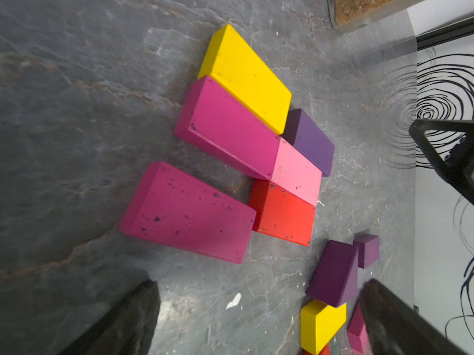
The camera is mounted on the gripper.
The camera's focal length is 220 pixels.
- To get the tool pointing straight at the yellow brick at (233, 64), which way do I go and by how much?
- left 1.3 cm, then up 8.1 cm
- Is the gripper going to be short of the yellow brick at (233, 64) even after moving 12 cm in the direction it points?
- no
